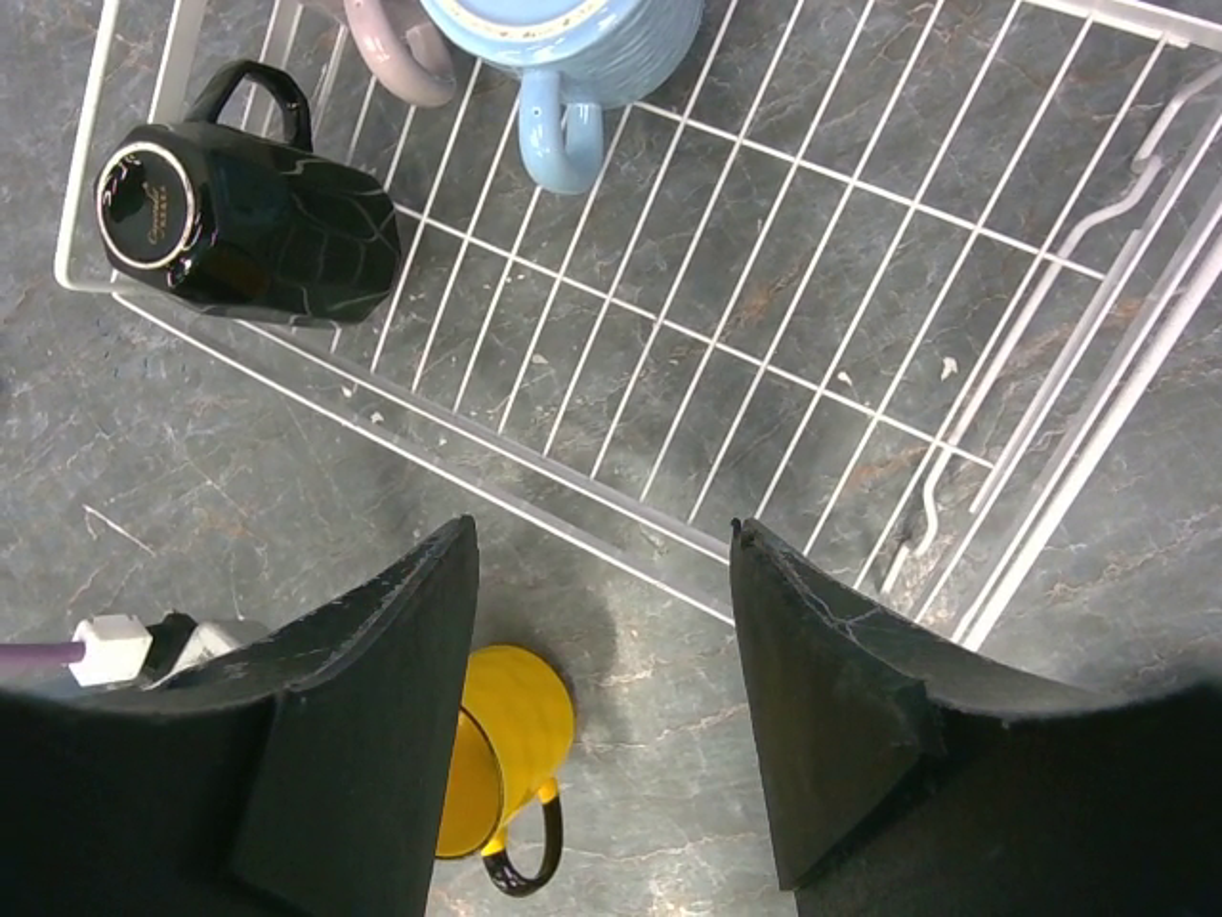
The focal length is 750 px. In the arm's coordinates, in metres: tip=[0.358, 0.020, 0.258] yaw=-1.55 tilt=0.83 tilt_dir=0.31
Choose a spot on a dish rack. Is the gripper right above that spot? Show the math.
Dish rack: pixel (604, 362)
Spot straight below the gripper: (750, 445)
Gap right in the picture ≈ -0.078 m
Gap up in the picture ≈ 0.043 m
Picture right, in the arm's axes = (cos(yaw), sin(yaw)) = (cos(-1.55), sin(-1.55)) = (0.021, -1.000)
Picture up, in the arm's axes = (-sin(yaw), cos(yaw)) = (1.000, 0.021)
Move = gap right × picture right + gap up × picture up = -0.078 × (0.021, -1.000) + 0.043 × (1.000, 0.021) = (0.041, 0.079) m
New position = tip + move = (0.358, 0.020) + (0.041, 0.079) = (0.399, 0.099) m
Length of the move = √(0.041² + 0.079²) = 0.089 m
Lined up (within 0.02 m)? 0.089 ≥ 0.02, so no
